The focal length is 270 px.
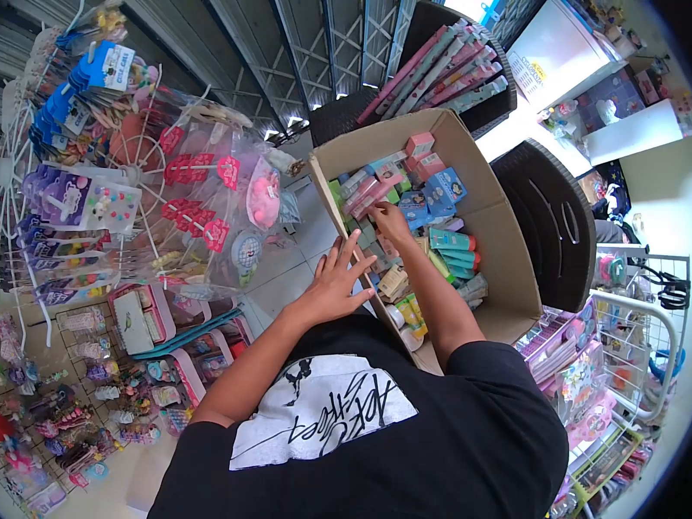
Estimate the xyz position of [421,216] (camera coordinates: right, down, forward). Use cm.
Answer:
(21.0, -11.6, 70.9)

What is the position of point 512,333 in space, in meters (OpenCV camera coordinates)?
(0.398, 0.174, 0.524)

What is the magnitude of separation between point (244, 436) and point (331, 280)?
28.6 centimetres

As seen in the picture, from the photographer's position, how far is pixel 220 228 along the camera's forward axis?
359mm

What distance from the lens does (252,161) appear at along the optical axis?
41.7 cm

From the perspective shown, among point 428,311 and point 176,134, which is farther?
point 428,311

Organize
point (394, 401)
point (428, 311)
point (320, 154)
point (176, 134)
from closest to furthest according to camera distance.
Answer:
point (394, 401) → point (176, 134) → point (428, 311) → point (320, 154)

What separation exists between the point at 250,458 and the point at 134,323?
30.40 inches

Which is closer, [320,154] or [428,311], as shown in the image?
[428,311]

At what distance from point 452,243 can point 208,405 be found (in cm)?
67.2

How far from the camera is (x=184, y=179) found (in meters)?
0.34

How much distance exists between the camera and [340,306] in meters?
0.43

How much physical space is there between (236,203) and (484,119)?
24.79 inches

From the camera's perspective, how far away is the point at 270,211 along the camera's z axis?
17.08 inches

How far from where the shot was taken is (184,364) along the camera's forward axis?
0.73m

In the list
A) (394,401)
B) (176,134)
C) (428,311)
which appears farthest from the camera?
(428,311)

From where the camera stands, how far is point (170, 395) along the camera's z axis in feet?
2.33

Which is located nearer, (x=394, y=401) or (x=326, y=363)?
(x=394, y=401)

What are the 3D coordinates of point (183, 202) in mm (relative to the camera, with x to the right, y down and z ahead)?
(-243, -87, 342)

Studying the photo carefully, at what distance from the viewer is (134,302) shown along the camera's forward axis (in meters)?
0.67

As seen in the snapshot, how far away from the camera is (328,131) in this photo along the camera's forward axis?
879mm

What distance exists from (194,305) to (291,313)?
0.83m

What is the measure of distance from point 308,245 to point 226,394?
3.542ft
